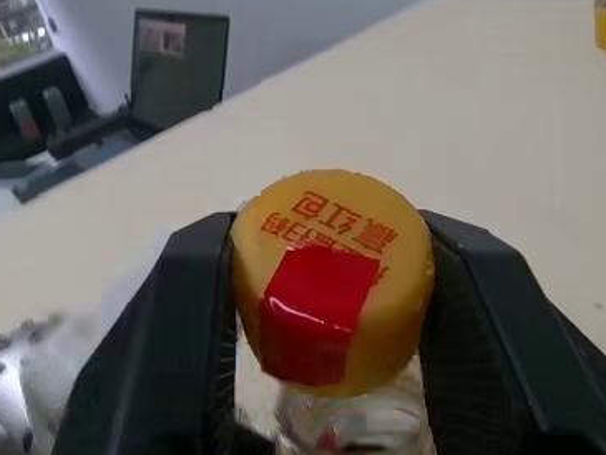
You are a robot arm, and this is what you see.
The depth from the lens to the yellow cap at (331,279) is 3.2 inches.
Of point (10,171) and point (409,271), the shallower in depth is point (409,271).
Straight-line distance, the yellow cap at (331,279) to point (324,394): 0.6 inches.
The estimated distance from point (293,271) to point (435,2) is 31.3 inches.
